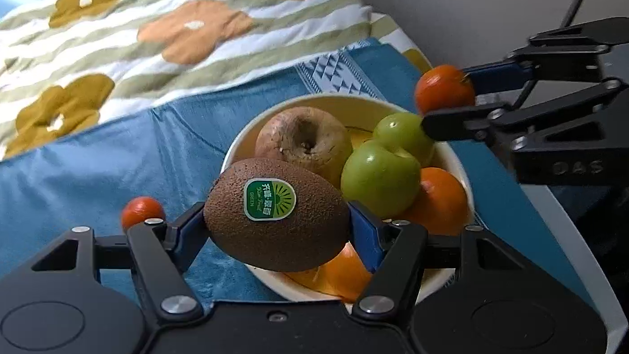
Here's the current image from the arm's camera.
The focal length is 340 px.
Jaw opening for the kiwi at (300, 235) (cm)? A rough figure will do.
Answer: 6 cm.
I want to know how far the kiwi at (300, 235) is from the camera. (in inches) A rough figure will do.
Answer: 5 in.
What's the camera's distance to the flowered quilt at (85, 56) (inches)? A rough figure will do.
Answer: 28 in.
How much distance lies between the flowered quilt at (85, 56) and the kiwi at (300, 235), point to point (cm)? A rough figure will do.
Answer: 80 cm.
